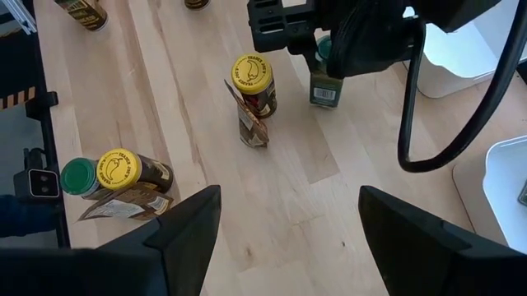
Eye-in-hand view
If you scatter-plot the objects' pixel coordinates on matplotlib's default y-up axes without inverting them, which of the green-lidded jar near column 324, row 85 or the green lid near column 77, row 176 is plotted lower?
=> the green-lidded jar
A vertical partition drawn in the image halfway between the green lid and the yellow-lidded jar near column 251, row 73 splits the picture in two. Which part holds the green lid: right or left?
=> left
A list of the two items meant to run from left to right was accidentally written right to left. Which item heads that mistaken list, the green lid or the yellow-lidded jar near column 251, row 73?
=> the yellow-lidded jar
